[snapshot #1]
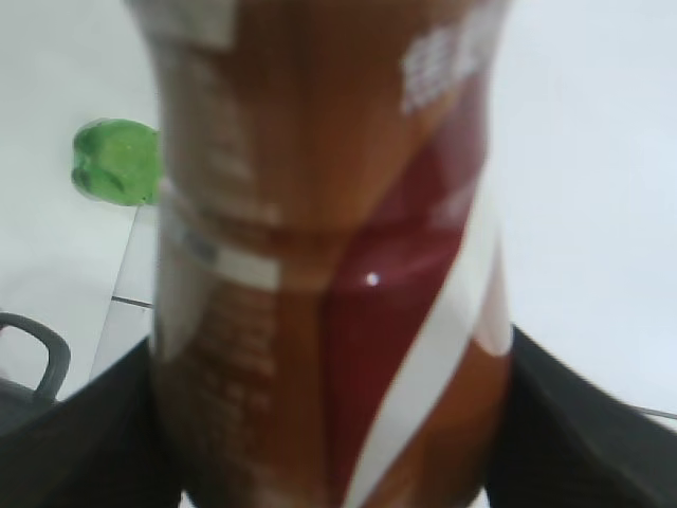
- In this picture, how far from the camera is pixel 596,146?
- Around 553 mm.
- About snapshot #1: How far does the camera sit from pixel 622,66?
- That's 535 mm.
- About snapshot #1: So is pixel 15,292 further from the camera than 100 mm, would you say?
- yep
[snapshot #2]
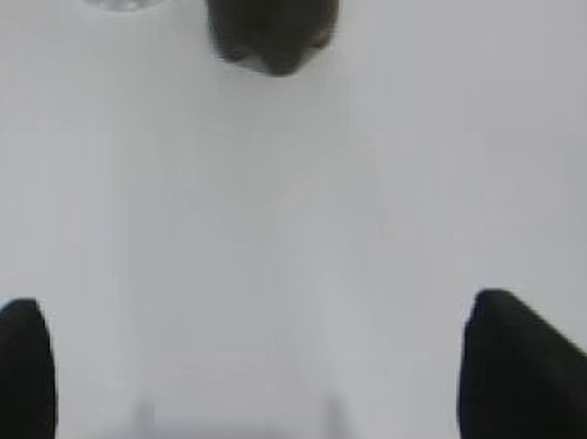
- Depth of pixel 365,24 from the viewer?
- Around 371 mm.
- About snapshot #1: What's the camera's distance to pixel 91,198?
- Maybe 402 mm.
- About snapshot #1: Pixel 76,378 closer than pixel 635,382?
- yep
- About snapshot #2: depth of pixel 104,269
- Its depth is about 303 mm.
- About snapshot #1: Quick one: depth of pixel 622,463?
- Roughly 62 mm from the viewpoint.
